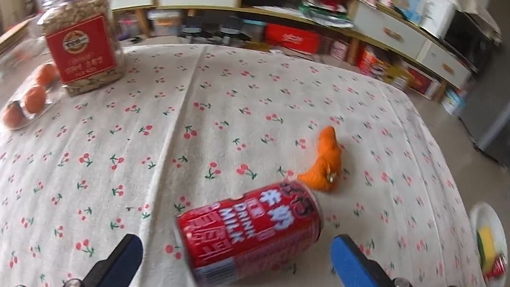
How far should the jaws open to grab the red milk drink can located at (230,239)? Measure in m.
0.045 metres
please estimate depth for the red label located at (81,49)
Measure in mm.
186 millimetres
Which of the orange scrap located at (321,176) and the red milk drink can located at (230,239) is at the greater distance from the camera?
the orange scrap
